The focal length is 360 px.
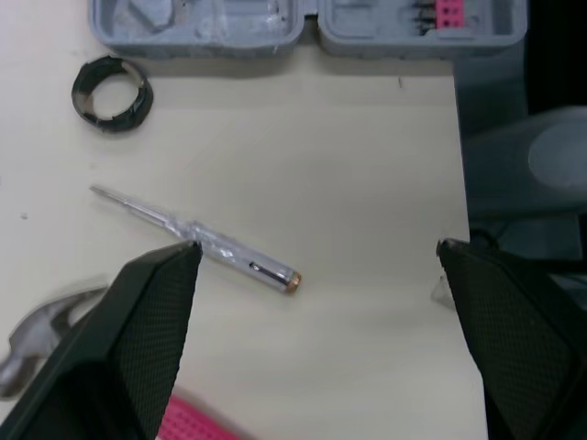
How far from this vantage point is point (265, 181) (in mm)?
210

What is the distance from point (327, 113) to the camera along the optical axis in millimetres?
214

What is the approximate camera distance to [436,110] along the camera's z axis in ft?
0.709

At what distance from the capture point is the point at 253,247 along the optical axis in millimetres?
207

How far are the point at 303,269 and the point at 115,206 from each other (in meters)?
0.115

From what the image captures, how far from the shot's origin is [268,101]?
0.701 ft

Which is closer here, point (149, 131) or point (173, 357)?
point (173, 357)

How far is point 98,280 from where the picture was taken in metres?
0.204

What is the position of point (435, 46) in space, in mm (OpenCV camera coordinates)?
(80, -99, 198)

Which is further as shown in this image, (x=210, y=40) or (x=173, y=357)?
(x=210, y=40)

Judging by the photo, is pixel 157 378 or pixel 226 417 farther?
pixel 226 417

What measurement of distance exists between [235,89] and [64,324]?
163mm

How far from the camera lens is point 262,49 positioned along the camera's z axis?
0.196 m

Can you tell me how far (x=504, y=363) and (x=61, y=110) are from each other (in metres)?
0.246

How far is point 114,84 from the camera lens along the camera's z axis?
21.2cm

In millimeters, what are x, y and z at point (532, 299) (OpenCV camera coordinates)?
(44, 14, 65)

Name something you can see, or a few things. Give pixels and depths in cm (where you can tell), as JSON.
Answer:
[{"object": "slim clear-handled screwdriver", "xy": [197, 238]}, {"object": "small black tape roll", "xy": [111, 92], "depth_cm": 21.2}]

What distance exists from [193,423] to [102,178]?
0.479 feet
